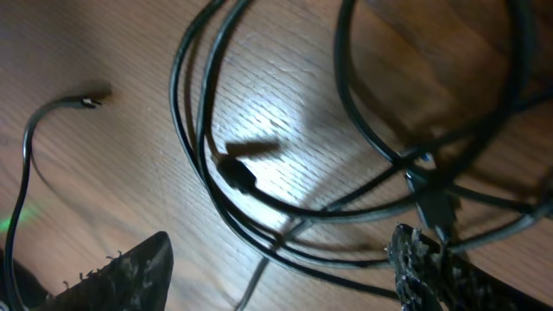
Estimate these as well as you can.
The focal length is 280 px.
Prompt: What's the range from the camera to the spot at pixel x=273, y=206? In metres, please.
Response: Maybe 0.165 metres.

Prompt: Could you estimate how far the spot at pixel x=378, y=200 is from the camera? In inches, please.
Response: Around 5.6 inches.

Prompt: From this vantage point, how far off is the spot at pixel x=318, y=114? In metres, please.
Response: Looks like 0.136 metres.

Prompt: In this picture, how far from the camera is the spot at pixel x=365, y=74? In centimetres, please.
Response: It's 12.2 centimetres away.

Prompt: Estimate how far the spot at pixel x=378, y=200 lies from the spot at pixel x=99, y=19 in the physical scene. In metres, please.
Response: Around 0.183 metres.

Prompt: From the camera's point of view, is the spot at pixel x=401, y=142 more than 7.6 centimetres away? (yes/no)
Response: yes

